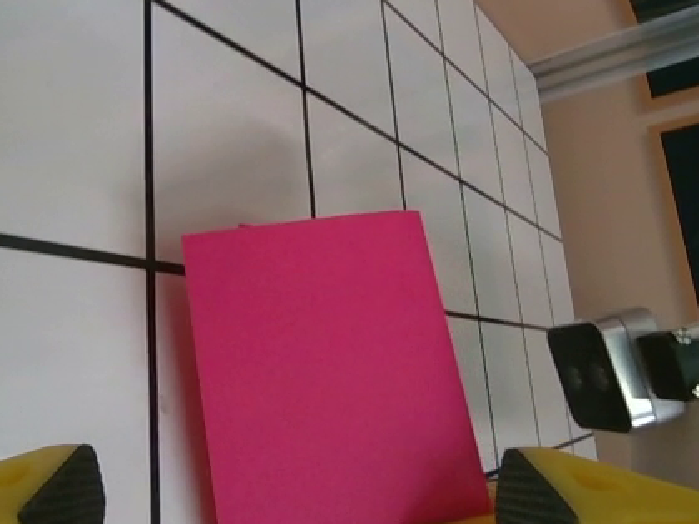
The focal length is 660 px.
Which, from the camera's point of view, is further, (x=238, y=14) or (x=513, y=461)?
(x=238, y=14)

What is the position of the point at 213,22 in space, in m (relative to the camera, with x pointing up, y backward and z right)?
(0.097, -0.260, -0.055)

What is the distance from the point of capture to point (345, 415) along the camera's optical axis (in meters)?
0.225

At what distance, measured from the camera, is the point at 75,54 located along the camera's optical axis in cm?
19.5

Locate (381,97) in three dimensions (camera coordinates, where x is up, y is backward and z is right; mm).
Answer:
(98, -390, 19)

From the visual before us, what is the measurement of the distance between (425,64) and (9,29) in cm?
33.4

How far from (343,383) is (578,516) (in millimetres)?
156

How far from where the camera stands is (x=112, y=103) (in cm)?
20.5

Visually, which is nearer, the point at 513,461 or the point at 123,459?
the point at 513,461

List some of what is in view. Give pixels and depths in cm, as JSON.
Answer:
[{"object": "thin magenta-pink paper sheet", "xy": [318, 400], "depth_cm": 22.1}]

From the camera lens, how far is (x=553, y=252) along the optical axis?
689mm

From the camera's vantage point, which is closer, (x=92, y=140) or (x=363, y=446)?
(x=92, y=140)

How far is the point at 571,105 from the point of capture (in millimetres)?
827

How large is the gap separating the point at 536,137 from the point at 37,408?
0.651 meters

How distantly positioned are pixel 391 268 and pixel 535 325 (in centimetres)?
37.5

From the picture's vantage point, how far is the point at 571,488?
0.079 m

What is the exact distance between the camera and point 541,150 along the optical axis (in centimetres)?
73.0

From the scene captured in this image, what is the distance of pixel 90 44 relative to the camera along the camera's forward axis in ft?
0.661
